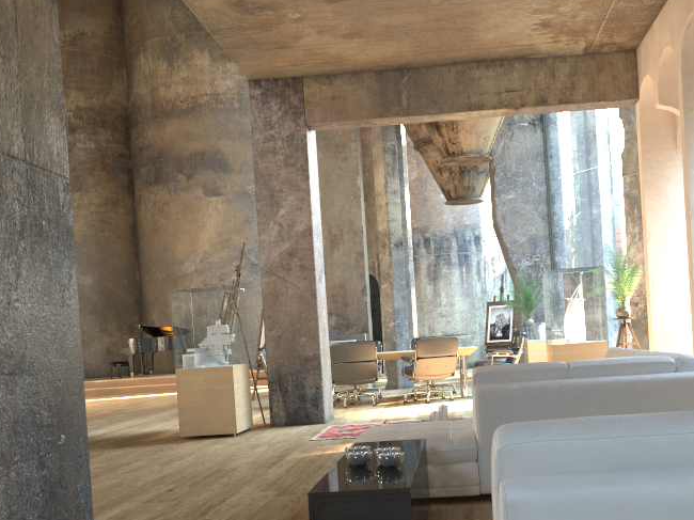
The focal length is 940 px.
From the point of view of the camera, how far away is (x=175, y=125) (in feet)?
81.8

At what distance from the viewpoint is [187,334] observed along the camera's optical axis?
4157 cm

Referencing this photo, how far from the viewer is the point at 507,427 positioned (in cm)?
184

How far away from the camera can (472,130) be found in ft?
48.3

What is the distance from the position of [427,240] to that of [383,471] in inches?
796

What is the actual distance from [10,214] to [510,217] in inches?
547

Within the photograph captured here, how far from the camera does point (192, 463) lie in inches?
294

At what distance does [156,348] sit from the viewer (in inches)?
904

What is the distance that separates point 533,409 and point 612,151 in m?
35.1

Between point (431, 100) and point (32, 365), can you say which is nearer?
point (32, 365)

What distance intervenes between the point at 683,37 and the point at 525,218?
8.48 meters

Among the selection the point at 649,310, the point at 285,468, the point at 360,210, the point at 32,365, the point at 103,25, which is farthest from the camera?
the point at 103,25

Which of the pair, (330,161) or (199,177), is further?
(199,177)

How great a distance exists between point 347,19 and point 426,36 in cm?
97

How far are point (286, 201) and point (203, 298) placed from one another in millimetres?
35146

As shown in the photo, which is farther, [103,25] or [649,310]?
[103,25]

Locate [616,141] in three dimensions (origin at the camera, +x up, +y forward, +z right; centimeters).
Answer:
(473, 3760, 1080)

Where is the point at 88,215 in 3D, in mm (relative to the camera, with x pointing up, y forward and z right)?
(1136, 25523, -6800)

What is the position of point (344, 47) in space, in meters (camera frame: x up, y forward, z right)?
(2.12, 9.72, -0.02)

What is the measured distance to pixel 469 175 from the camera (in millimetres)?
19357

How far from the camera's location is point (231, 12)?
8599 mm

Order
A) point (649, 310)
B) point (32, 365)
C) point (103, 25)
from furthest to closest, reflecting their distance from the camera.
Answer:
point (103, 25) > point (649, 310) > point (32, 365)

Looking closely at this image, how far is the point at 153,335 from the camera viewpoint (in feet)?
78.1
